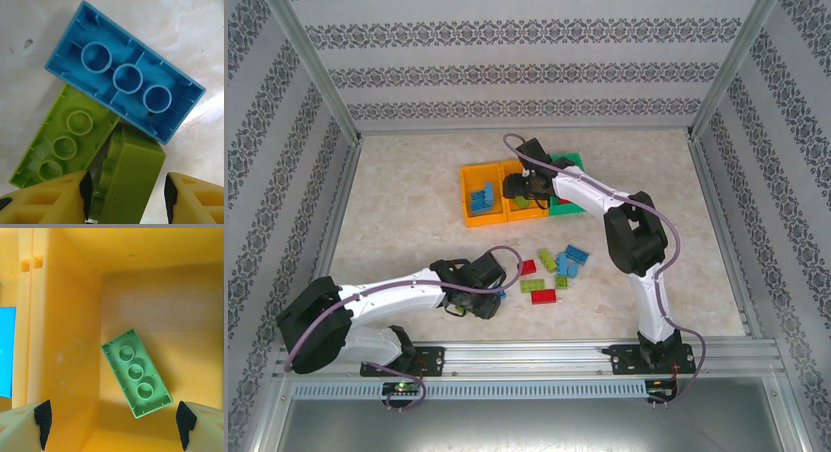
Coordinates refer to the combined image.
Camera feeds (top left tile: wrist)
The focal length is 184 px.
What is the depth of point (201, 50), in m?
0.10
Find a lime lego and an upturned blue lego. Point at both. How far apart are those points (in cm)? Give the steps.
Lime lego: pixel (132, 175), depth ≈ 8.2 cm
Upturned blue lego: pixel (125, 79), depth ≈ 9.1 cm
Gap in the image plane ≈ 4.4 cm
Depth gap = 9.1 - 8.2 = 0.9 cm
Distance = sqrt(gap in the image plane^2 + depth gap^2) = sqrt(4.4^2 + 0.9^2) = 4.5 cm
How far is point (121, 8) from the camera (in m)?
0.09
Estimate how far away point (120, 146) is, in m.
0.08
